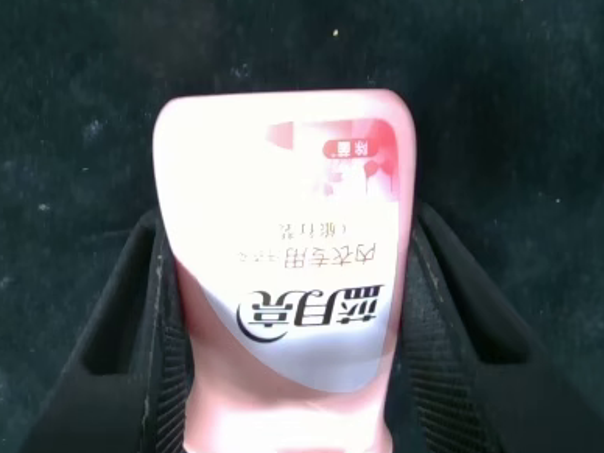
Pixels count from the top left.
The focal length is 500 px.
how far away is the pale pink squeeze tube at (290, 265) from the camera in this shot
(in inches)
3.7
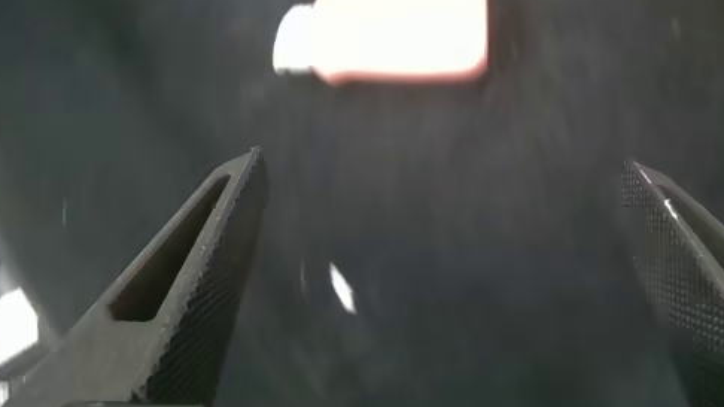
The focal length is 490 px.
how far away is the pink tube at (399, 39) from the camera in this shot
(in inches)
9.7
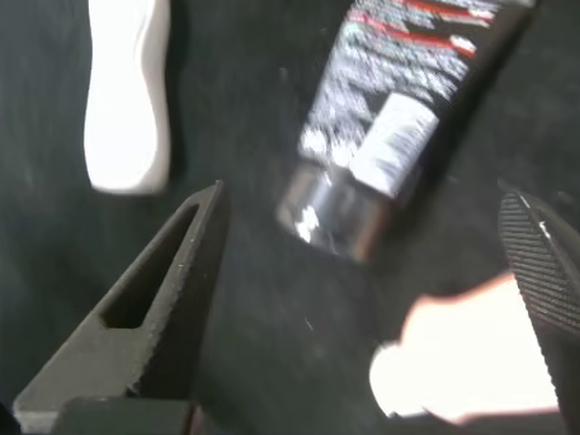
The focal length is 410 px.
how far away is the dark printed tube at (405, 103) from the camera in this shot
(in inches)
6.3
